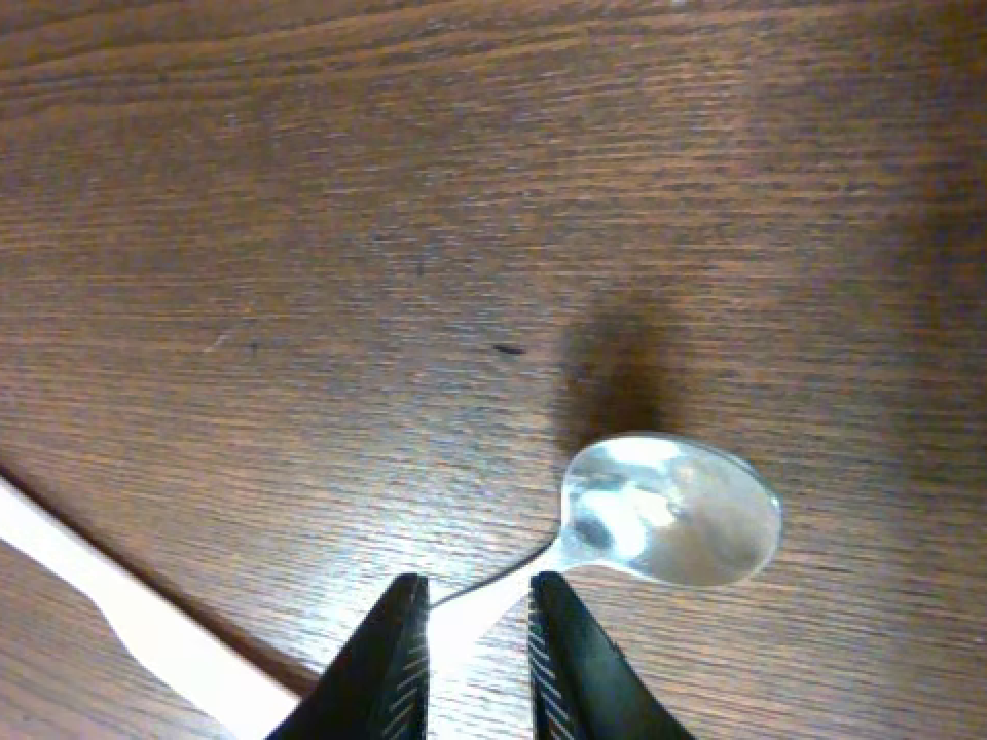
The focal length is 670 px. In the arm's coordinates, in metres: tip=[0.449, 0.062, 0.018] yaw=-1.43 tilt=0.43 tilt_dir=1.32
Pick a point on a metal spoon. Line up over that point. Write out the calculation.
Metal spoon: at (673, 510)
Where the gripper would land: (530, 532)
Gap right in the image: about 0.023 m
Gap up in the image: about 0.013 m
Image right, in the arm's axes = (cos(yaw), sin(yaw)) = (cos(-1.43), sin(-1.43)) = (0.140, -0.990)
Image up, in the arm's axes = (-sin(yaw), cos(yaw)) = (0.990, 0.140)
Move = gap right * image right + gap up * image up = 0.023 * (0.140, -0.990) + 0.013 * (0.990, 0.140) = (0.016, -0.021) m
Target = tip + move = (0.449, 0.062) + (0.016, -0.021) = (0.465, 0.041) m
Length of the move = sqrt(0.016^2 + (-0.021)^2) = 0.026 m
Lined up before moving (within 0.02 m)? 0.026 >= 0.02, so no
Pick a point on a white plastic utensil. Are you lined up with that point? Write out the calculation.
White plastic utensil: at (31, 537)
Where the gripper would land: (530, 532)
Gap right in the image: about -0.132 m
Gap up in the image: about -0.031 m
Image right, in the arm's axes = (cos(yaw), sin(yaw)) = (cos(-1.43), sin(-1.43)) = (0.140, -0.990)
Image up, in the arm's axes = (-sin(yaw), cos(yaw)) = (0.990, 0.140)
Move = gap right * image right + gap up * image up = -0.132 * (0.140, -0.990) + (-0.031) * (0.990, 0.140) = (-0.049, 0.126) m
Target = tip + move = (0.449, 0.062) + (-0.049, 0.126) = (0.400, 0.188) m
Length of the move = sqrt((-0.049)^2 + 0.126^2) = 0.135 m
Lined up (within 0.02 m)? 0.135 >= 0.02, so no
